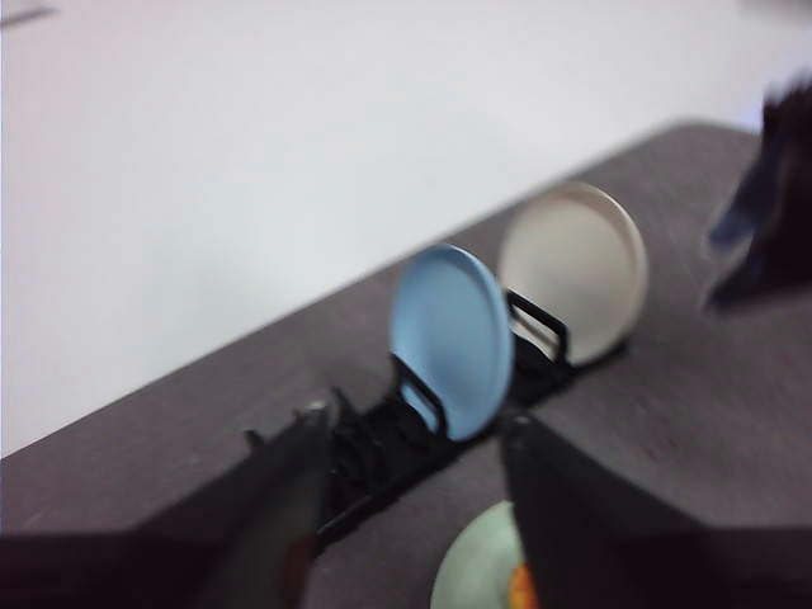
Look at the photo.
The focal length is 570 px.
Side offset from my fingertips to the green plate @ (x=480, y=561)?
right by 55 mm
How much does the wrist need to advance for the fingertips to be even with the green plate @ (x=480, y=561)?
269 mm
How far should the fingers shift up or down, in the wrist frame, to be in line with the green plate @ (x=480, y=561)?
down by 304 mm
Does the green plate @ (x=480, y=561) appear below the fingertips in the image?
yes
